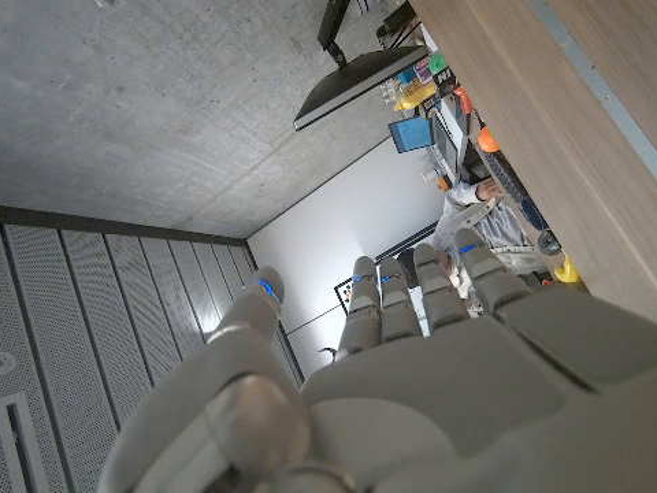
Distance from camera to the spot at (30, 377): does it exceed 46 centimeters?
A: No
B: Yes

B

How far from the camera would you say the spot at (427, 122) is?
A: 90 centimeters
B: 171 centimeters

B

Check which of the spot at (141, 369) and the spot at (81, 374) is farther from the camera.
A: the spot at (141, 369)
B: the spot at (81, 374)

A

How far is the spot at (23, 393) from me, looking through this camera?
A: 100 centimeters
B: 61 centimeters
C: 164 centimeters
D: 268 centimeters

A

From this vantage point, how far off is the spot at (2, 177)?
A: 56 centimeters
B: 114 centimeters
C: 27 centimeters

B

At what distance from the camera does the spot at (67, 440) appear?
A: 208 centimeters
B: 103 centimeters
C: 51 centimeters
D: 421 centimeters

B

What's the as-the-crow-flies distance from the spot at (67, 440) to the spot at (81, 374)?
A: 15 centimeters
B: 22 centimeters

B

